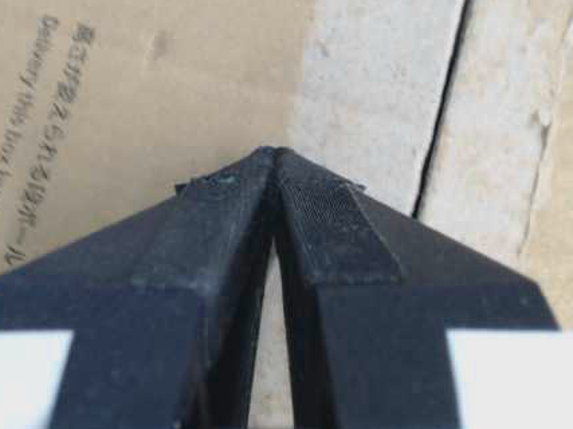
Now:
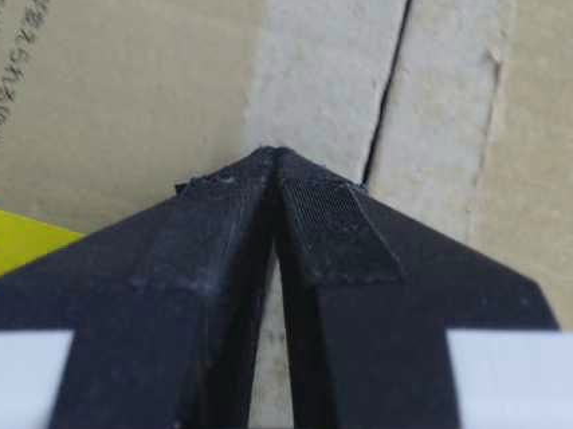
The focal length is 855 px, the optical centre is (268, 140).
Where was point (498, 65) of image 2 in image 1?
[545, 127]
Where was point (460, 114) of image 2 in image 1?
[503, 181]
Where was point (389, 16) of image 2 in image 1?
[430, 78]
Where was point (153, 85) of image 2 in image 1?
[188, 159]
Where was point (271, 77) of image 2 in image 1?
[308, 147]
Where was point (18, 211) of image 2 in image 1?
hidden
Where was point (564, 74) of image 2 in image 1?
out of view
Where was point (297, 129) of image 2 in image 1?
hidden
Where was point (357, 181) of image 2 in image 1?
hidden
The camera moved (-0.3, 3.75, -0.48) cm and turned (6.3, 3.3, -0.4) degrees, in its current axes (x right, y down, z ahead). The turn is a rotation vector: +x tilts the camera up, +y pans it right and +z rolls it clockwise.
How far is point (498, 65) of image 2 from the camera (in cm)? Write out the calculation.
Same point in image 1: (545, 127)
Lens distortion: small
Corrected for the turn = (545, 127) rotated by (-6.3, -3.3, 0.4) degrees = (492, 222)
Disparity in y = 222 - 65 = 157 px
Pixels from centre = 222 - 140 = 82 px
Depth = (focal length × move down - pixels from centre × move ahead) / disparity = (855 × 3.75 - 82 × (-0.48)) / 157 = (3206.25 - (-39.36)) / 157 = 3245.61 / 157 = 20.7 cm
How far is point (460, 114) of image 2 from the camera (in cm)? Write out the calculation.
Same point in image 1: (503, 181)
Lens distortion: small
Corrected for the turn = (503, 181) rotated by (-6.3, -3.3, 0.4) degrees = (453, 276)
Disparity in y = 276 - 114 = 162 px
Pixels from centre = 276 - 140 = 136 px
Depth = (focal length × move down - pixels from centre × move ahead) / disparity = (855 × 3.75 - 136 × (-0.48)) / 162 = (3206.25 - (-65.28)) / 162 = 3271.53 / 162 = 20.2 cm
